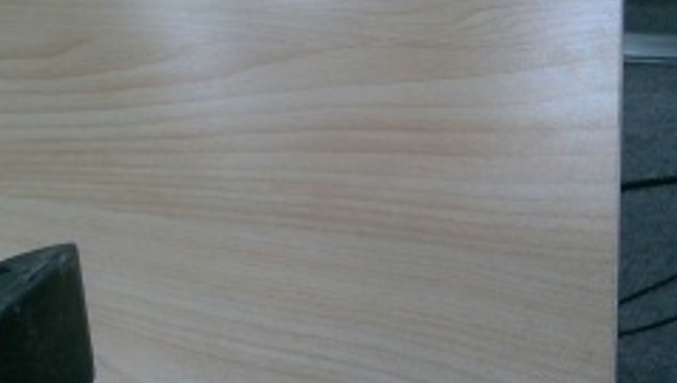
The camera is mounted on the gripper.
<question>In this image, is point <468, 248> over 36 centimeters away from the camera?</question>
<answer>nope</answer>
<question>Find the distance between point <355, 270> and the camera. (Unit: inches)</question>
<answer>Looks like 5.9 inches.</answer>
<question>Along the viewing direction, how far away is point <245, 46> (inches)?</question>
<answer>That's 9.1 inches.</answer>
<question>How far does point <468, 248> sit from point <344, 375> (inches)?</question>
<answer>approx 1.7 inches</answer>
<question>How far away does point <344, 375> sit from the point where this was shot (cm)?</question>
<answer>Around 12.9 centimeters.</answer>
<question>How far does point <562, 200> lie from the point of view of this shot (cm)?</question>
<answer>Close to 15.4 centimeters.</answer>
